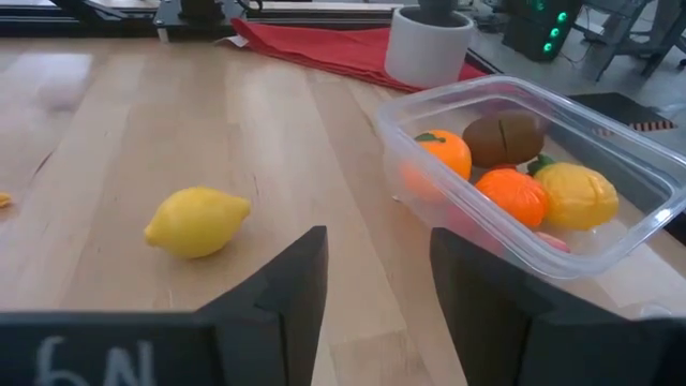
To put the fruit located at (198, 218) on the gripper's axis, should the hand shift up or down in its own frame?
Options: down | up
down
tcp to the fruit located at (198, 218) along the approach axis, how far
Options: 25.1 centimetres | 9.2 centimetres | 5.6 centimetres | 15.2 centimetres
9.2 centimetres
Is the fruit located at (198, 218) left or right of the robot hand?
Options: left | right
left
